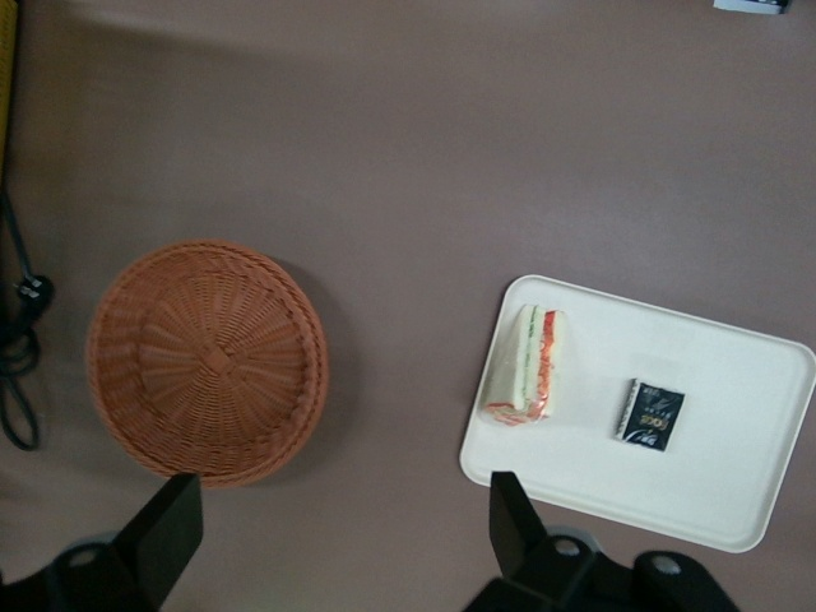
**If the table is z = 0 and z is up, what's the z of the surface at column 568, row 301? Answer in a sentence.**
Its height is 0.0 inches.

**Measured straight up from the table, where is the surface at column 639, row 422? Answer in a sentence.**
It's 1.2 inches up.

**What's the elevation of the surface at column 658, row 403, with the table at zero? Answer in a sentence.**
It's 1.1 inches up.

